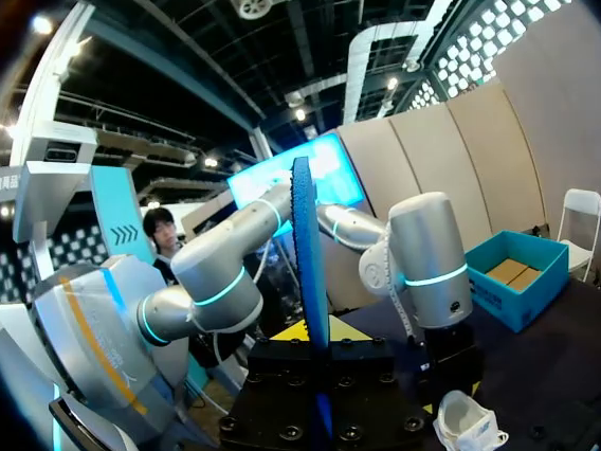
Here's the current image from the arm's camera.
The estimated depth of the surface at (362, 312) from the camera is 93 centimetres.
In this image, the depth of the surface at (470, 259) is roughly 67 centimetres.
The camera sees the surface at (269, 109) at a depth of 546 centimetres.
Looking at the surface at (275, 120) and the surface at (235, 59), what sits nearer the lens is the surface at (235, 59).
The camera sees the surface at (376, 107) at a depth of 608 centimetres.
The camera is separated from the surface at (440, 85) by 396 centimetres.
